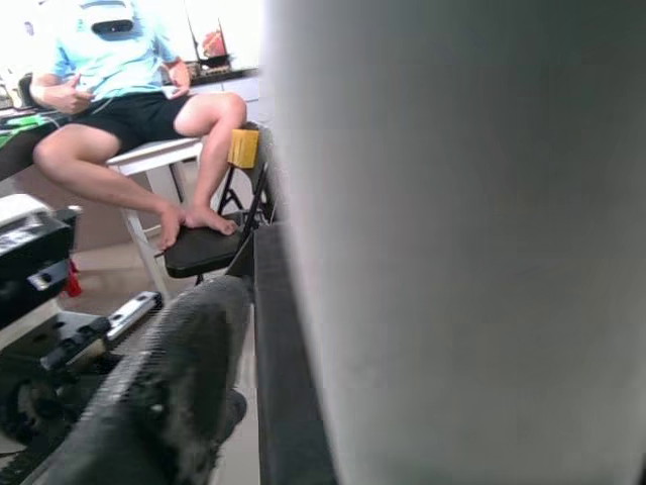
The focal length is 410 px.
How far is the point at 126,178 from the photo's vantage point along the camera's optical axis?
113.5 cm

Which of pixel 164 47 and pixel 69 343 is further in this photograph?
pixel 164 47

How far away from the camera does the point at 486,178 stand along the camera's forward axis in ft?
0.158

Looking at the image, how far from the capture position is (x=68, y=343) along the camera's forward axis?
0.184 meters

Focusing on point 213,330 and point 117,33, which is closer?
point 213,330

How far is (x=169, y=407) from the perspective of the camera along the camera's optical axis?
0.063 meters

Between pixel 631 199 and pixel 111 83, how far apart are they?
1.400m

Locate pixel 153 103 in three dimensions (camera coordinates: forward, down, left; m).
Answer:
(1.162, -0.383, 0.485)

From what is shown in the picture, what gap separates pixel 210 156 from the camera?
1138 millimetres

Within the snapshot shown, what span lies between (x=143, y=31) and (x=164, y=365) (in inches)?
53.58

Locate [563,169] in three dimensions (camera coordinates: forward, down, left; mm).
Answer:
(47, -8, -28)

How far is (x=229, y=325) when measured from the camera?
77 millimetres

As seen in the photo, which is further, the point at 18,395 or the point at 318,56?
the point at 18,395

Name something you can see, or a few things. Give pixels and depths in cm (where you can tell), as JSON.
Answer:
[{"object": "pale leg", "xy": [453, 244], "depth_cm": 5.2}, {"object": "chair", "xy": [205, 253]}]

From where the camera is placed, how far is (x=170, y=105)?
116.3 cm

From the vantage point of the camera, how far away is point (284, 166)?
0.193ft

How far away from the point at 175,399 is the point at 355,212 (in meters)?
0.041

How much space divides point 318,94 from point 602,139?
3.3 centimetres
